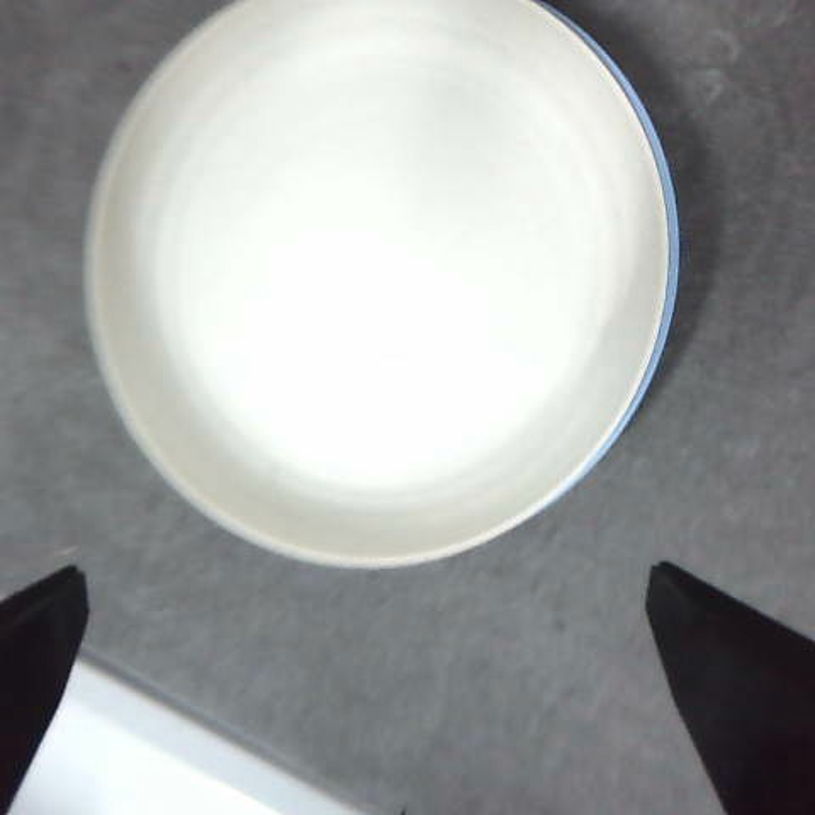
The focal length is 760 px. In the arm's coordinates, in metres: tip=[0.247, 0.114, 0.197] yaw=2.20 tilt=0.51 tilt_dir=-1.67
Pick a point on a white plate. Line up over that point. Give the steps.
White plate: pixel (379, 274)
Where the gripper would land: (536, 479)
Offset right in the picture: about -0.065 m
Offset up in the picture: about 0.074 m
Picture right, in the arm's axes = (cos(yaw), sin(yaw)) = (cos(2.20), sin(2.20)) = (-0.589, 0.808)
Picture up, in the arm's axes = (-sin(yaw), cos(yaw)) = (-0.808, -0.589)
Move = offset right * picture right + offset up * picture up = -0.065 * (-0.589, 0.808) + 0.074 * (-0.808, -0.589) = (-0.022, -0.096) m
Goal = tip + move = (0.247, 0.114) + (-0.022, -0.096) = (0.225, 0.018) m
Length of the move = sqrt((-0.022)^2 + (-0.096)^2) = 0.098 m
Lined up before moving (within 0.02 m)? 0.098 >= 0.02, so no
